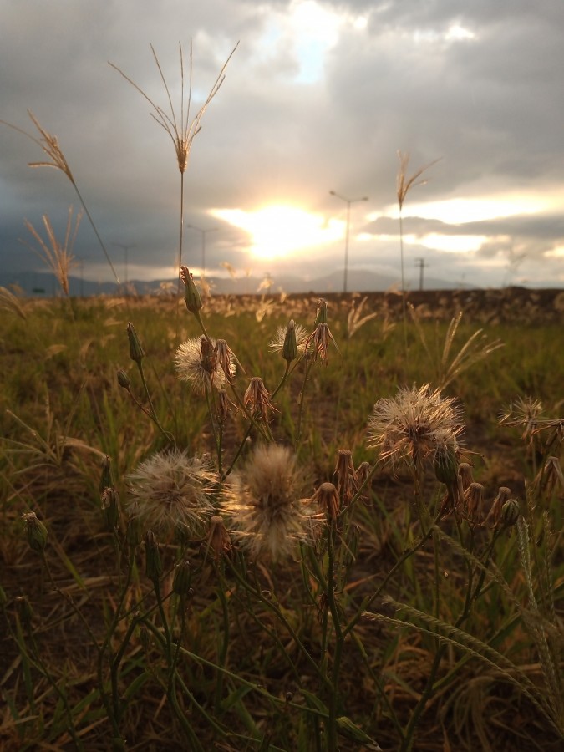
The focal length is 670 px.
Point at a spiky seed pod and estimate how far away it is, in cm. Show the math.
Pixel: (268, 504)
Edges: (265, 444), (272, 559)
Size in pixels = √((272 − 265)² + (559 − 444)²) = 115 px
True size ≈ 3.1 cm
Distance = focal length × true size / size in pixels = 670 × 3.1 / 115 = 18.1 cm
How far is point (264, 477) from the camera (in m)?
0.18
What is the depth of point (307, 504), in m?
0.18
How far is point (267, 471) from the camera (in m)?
0.18
